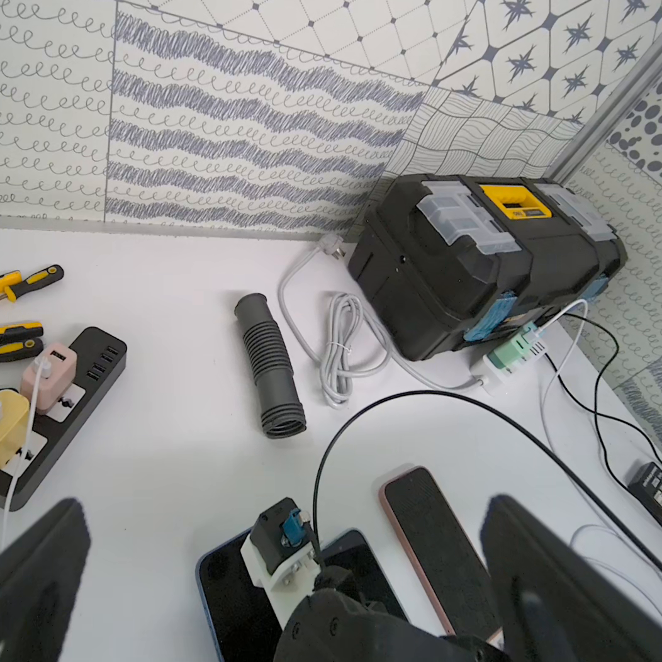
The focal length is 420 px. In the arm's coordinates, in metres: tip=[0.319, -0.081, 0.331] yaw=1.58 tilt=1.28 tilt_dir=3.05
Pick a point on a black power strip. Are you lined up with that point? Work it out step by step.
Black power strip: pixel (58, 414)
Going straight down, the gripper lands: below the picture
Offset right in the picture ≈ -0.116 m
Offset up in the picture ≈ 0.161 m
Picture right, in the arm's axes = (cos(yaw), sin(yaw)) = (cos(1.58), sin(1.58)) = (-0.009, 1.000)
Picture up, in the arm's axes = (-sin(yaw), cos(yaw)) = (-1.000, -0.009)
Move = offset right · picture right + offset up · picture up = -0.116 · (-0.009, 1.000) + 0.161 · (-1.000, -0.009) = (-0.160, -0.117) m
Target = tip + move = (0.319, -0.081) + (-0.160, -0.117) = (0.159, -0.198) m
Length of the move = √((-0.160)² + (-0.117)²) = 0.198 m
Lined up (within 0.02 m)? 0.198 ≥ 0.02, so no
